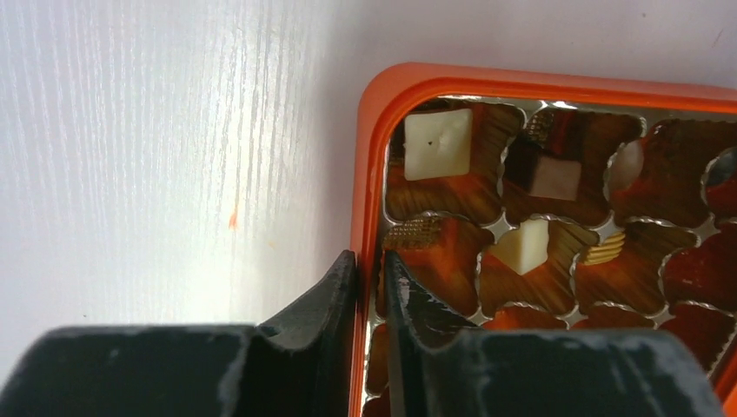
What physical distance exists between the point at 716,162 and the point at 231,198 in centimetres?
19.9

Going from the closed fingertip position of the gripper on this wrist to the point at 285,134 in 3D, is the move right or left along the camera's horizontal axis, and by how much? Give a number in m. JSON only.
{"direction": "left", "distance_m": 0.036}

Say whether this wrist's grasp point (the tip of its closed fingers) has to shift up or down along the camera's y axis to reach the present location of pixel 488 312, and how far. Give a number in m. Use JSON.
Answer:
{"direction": "down", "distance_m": 0.025}

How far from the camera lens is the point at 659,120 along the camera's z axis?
0.412ft

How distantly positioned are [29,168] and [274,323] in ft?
0.481

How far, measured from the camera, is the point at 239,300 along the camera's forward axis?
0.192 metres

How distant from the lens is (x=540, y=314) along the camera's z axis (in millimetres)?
164

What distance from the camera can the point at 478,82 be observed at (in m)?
0.112

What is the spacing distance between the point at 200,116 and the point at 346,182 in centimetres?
6.6

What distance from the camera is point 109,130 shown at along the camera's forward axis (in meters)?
0.150

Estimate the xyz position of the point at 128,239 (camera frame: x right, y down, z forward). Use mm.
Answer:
(-113, 14, 171)

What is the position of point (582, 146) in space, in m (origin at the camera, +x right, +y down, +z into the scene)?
(0.080, -0.024, 0.143)

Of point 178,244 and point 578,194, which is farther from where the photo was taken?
point 178,244

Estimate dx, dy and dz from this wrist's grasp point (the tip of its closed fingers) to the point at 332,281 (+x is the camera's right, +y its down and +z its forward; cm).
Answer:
(-1.0, 0.2, -4.3)

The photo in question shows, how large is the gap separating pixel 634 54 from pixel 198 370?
200 millimetres

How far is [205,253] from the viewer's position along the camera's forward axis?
179 mm

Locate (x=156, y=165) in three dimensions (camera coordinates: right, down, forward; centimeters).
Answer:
(-9.2, -1.9, 15.8)

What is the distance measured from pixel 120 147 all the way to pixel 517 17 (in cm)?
17.0

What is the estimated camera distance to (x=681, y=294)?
0.528 feet

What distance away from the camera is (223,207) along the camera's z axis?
6.68 inches

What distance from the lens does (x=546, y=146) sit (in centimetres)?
14.6

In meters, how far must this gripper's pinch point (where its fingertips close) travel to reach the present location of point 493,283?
0.059

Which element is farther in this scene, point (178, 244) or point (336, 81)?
point (178, 244)

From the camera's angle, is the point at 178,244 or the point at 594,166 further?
the point at 178,244

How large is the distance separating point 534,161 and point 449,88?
54 mm
